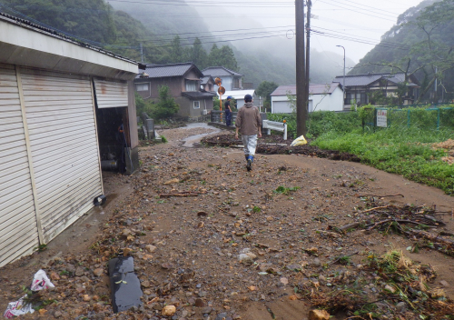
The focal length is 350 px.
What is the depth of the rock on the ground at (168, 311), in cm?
323.6
